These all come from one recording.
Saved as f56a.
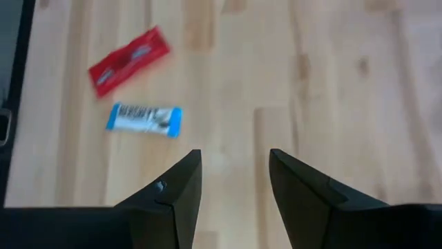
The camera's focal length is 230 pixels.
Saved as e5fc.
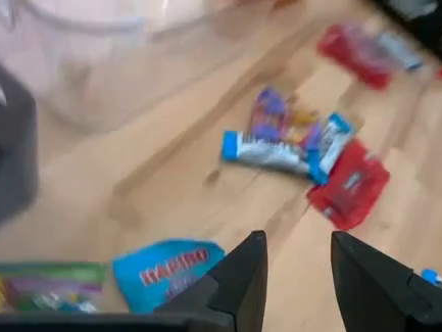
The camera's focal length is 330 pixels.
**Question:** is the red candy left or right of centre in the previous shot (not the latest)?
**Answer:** Left

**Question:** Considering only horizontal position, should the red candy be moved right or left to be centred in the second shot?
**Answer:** Left

